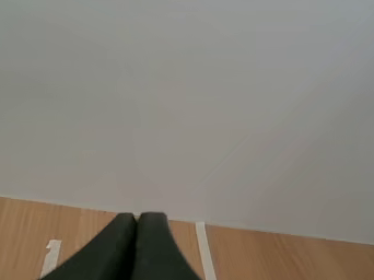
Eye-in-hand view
**How far away from the viewer does the spot at pixel 76,70 sit, in m? Reply in plain English.**
About 0.418 metres.

**Quick one: depth of the spot at pixel 351,10, in m? Reply in plain English.**
Its depth is about 0.415 metres.

**Find the depth of the spot at pixel 356,136. Give it in m. Reply in plain English.**
It's 0.492 metres away.

**Measure how far the spot at pixel 351,10 and the spot at pixel 350,238 are from each other. Give it in m. Reply in plain English.**
Around 0.309 metres, point to point.

